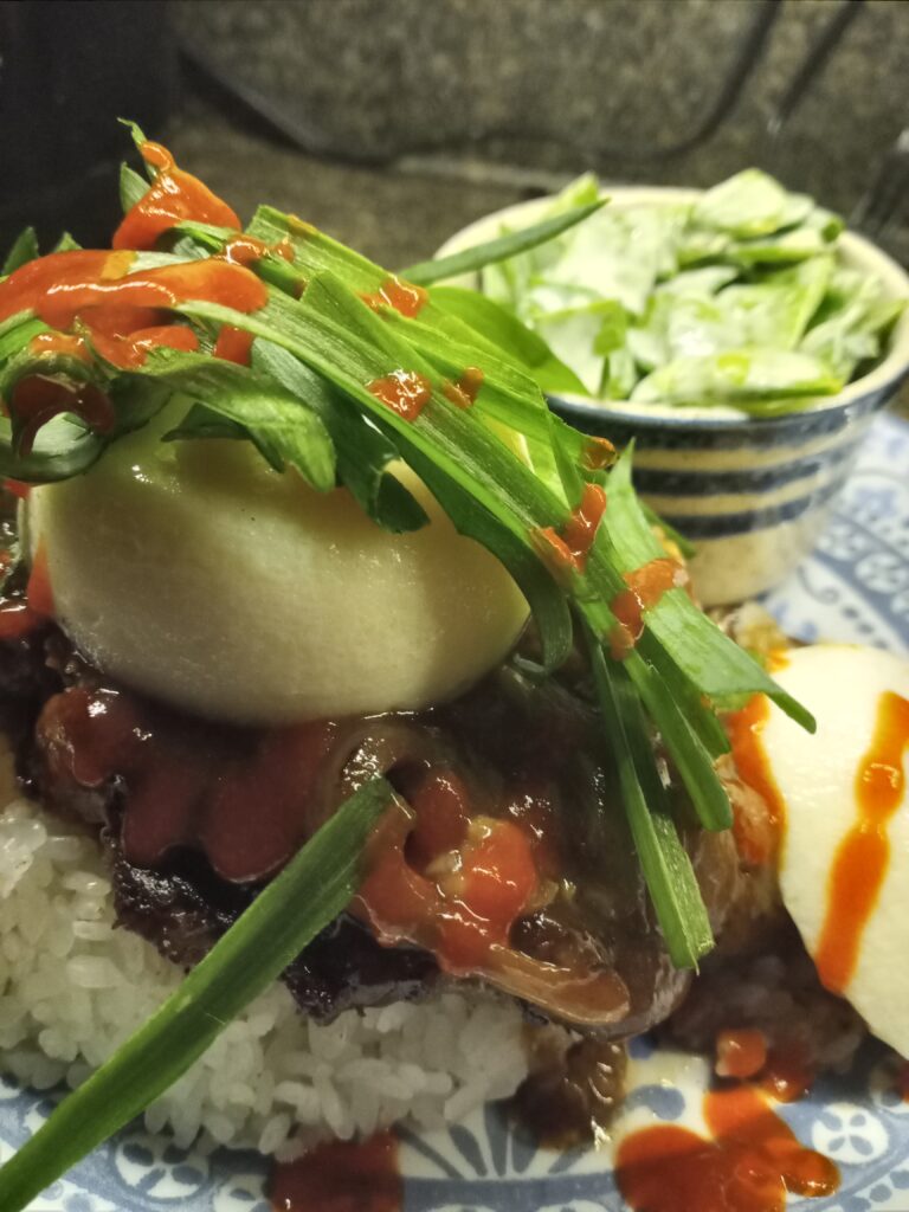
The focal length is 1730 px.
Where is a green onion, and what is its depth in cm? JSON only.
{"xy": [651, 813], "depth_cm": 18.5}
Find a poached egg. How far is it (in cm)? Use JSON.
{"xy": [262, 587], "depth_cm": 17.8}
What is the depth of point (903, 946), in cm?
20.1
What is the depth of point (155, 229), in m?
0.19
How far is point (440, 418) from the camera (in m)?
0.18
